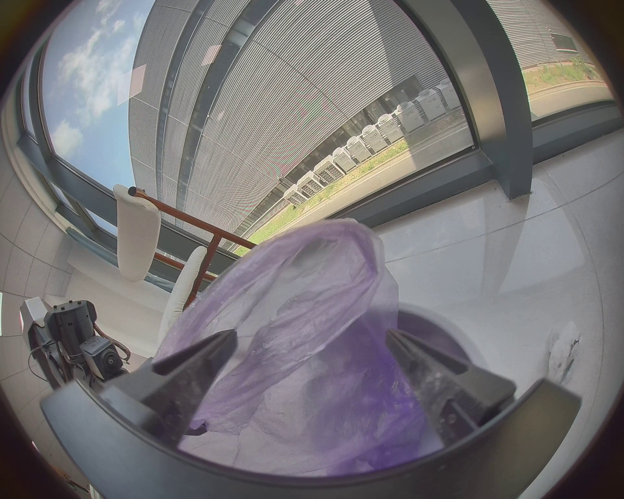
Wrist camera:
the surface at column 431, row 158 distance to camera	370 millimetres.
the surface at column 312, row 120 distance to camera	399 millimetres.
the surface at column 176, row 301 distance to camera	312 millimetres.
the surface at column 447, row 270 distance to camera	316 millimetres.
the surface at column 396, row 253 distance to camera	438 millimetres.
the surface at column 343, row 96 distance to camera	328 millimetres.
